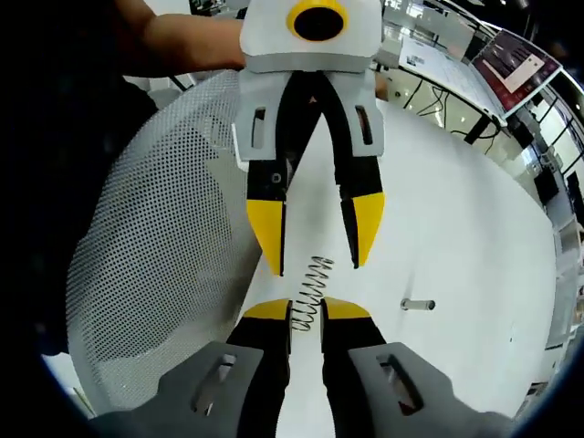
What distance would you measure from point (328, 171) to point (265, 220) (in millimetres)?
201

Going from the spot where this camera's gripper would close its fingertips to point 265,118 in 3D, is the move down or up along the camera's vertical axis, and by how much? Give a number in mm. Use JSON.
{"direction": "up", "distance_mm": 118}

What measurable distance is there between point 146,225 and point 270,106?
145 millimetres

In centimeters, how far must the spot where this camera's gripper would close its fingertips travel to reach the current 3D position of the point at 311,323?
10.2

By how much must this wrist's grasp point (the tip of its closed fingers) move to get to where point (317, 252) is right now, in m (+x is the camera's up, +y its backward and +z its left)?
(0.017, -0.113, -0.017)

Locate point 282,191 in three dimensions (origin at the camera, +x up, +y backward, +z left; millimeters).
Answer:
(14, -108, 10)

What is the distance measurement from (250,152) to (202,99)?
0.105 m

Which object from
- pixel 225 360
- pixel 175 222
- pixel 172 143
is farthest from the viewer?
pixel 175 222

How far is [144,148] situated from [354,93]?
166mm

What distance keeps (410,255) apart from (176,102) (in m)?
0.328

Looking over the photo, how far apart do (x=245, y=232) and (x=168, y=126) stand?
0.165m

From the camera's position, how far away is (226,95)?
0.160 m

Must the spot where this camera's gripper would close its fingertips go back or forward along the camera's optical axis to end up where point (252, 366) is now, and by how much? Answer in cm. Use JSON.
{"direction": "back", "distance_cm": 7.6}

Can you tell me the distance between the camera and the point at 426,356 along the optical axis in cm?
17.8

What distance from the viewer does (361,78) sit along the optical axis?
10.0 cm

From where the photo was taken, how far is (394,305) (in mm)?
212

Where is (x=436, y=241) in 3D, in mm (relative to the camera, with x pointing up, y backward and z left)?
(-39, -248, -214)

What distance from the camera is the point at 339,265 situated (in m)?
0.232

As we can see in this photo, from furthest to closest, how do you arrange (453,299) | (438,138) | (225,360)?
1. (438,138)
2. (453,299)
3. (225,360)

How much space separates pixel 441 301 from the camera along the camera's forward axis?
21.1 centimetres

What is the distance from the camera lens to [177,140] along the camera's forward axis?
141 mm

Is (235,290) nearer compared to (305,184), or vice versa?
(235,290)

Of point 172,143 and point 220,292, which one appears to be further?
point 220,292

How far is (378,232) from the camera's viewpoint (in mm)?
251

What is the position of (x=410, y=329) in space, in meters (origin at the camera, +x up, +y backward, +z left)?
(-0.153, -0.197, -0.148)

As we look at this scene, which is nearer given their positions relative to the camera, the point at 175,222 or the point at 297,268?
the point at 175,222

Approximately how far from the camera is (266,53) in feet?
0.246
